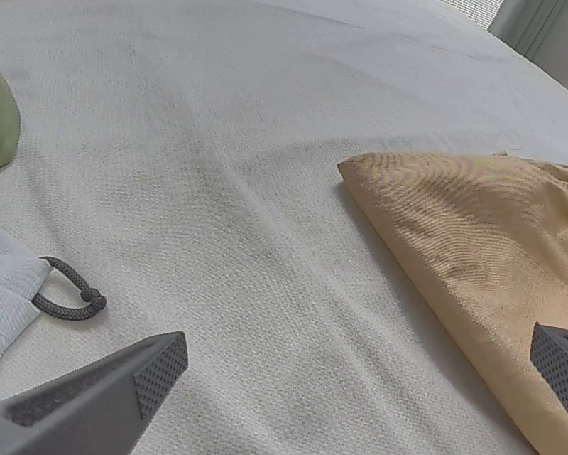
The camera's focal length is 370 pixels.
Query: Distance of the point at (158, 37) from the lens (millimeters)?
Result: 302 millimeters, roughly.
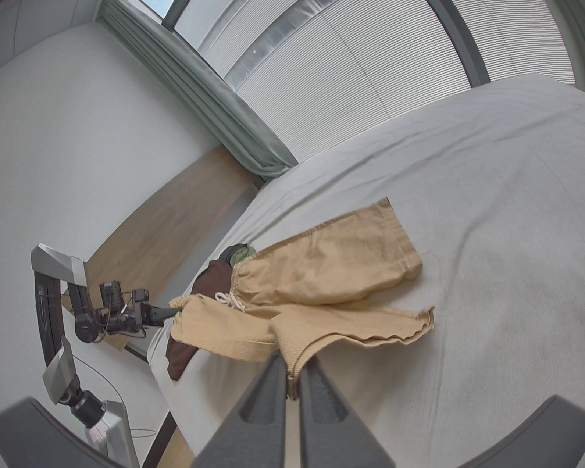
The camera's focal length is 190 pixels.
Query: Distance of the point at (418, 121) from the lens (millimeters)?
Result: 640 millimeters, roughly.
